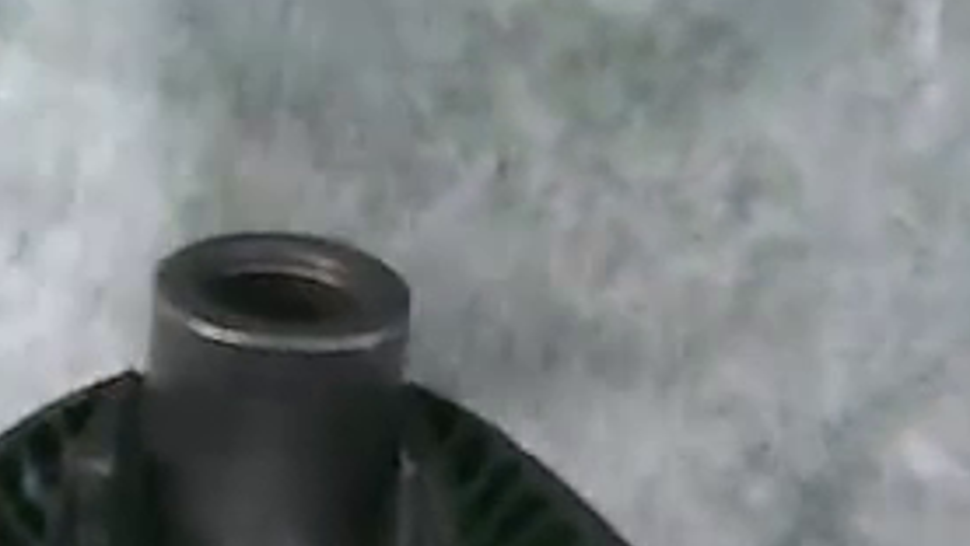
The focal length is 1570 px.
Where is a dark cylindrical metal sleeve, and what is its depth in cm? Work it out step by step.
Location: (281, 330)
Edges: (153, 484), (383, 507)
Size in the image = √((383 − 153)² + (507 − 484)²) = 231 px
True size ≈ 1.7 cm
Depth = focal length × true size / size in the image = 1570 × 1.7 / 231 = 11.6 cm
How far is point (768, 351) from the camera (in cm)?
12.8
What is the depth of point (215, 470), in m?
0.112
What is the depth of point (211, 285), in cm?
11.6
